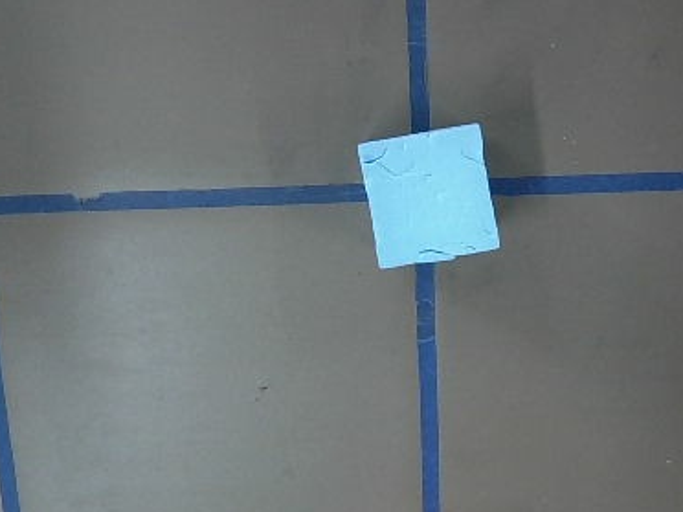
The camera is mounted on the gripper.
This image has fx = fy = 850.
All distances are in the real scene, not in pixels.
From the point at (291, 114), how far is the point at (549, 456)? Answer: about 0.242 metres
Estimate the camera's range to the point at (674, 28). Answer: about 0.441 metres
Roughly how far is the point at (37, 239) from the point at (674, 28) in the actual scene? Answer: about 0.362 metres
Is the point at (79, 74) less than 1 metre out from the lens? Write 1 for yes and 0 for no. Answer: 1
